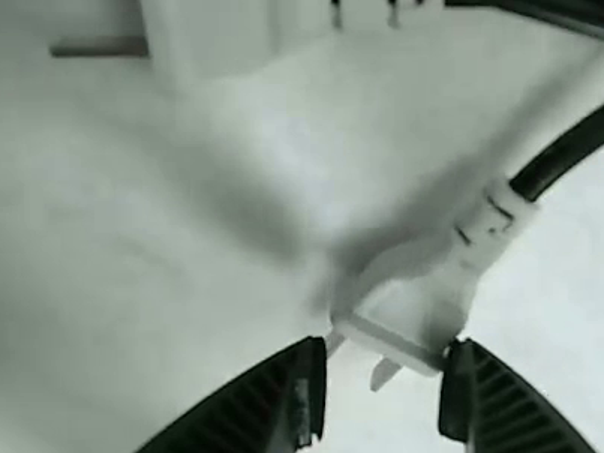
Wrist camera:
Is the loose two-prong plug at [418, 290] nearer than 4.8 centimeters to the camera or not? No.
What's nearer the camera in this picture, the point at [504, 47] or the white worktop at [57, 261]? The point at [504, 47].
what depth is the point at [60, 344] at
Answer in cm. 15.7 centimeters.
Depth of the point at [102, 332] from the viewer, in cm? 15.2 centimeters.
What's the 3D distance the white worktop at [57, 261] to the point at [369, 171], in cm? 6.7 centimeters.
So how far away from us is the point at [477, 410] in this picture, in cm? 10.3 centimeters.
